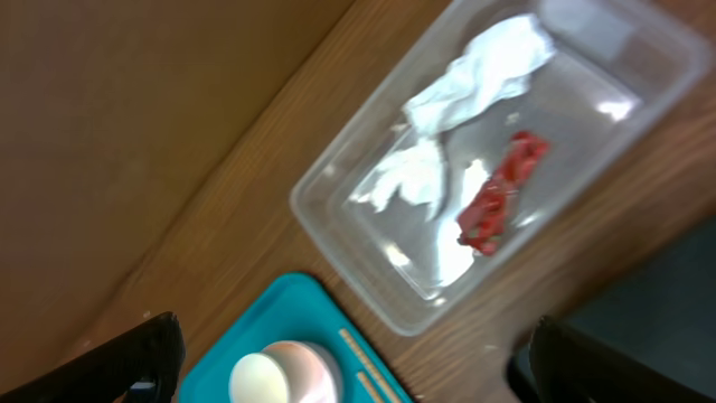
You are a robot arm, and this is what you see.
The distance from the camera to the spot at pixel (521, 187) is 14.9 in.
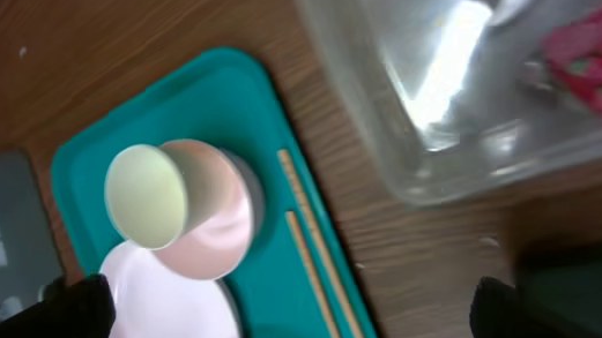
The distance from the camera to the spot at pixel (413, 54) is 10.6 in.
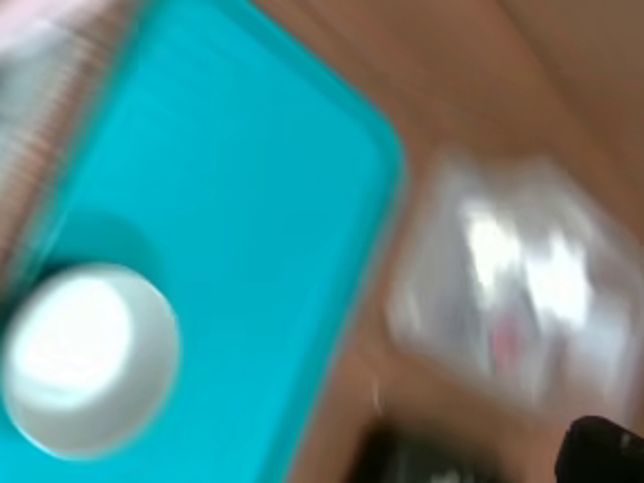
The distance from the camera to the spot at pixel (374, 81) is 26.2 in.
